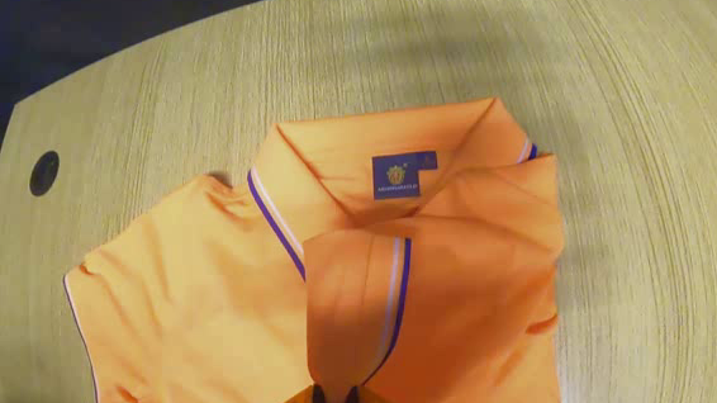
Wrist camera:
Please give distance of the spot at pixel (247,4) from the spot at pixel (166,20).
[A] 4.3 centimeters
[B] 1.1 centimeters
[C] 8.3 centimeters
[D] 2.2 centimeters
C
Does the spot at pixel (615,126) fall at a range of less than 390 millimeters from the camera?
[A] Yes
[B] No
A
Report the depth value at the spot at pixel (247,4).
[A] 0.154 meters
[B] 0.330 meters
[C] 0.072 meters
B
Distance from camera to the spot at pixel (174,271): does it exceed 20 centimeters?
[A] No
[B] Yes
B
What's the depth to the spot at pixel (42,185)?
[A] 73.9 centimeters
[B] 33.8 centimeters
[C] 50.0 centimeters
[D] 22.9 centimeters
B
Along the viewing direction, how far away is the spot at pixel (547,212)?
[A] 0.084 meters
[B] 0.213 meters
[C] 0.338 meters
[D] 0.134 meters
B
